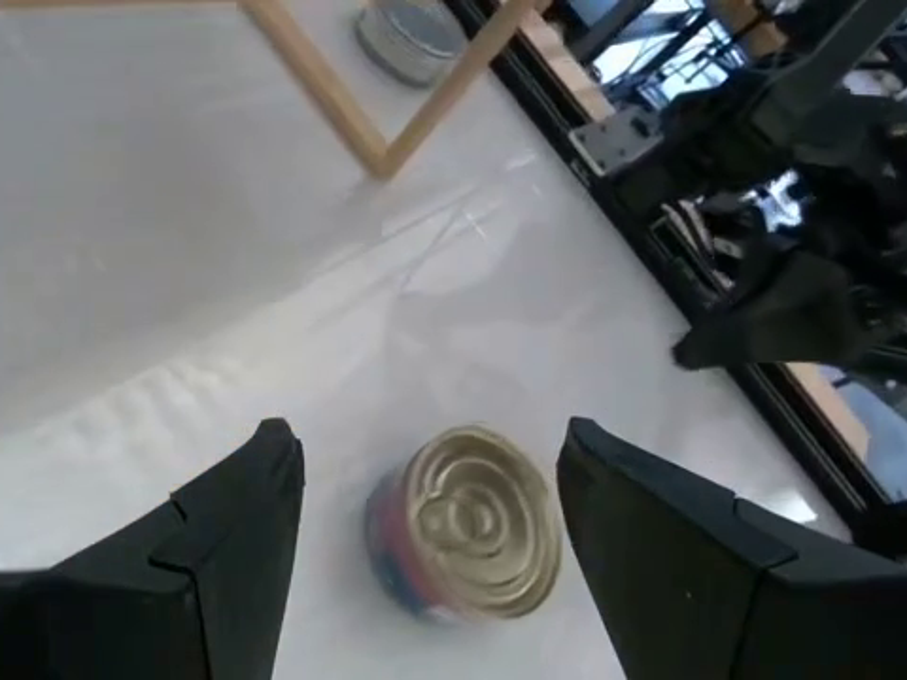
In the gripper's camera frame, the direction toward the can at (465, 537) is down.
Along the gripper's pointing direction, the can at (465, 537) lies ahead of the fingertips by 12.4 centimetres.
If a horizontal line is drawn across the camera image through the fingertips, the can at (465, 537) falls below it.
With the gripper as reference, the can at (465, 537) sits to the right.
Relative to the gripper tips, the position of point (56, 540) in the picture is lower.
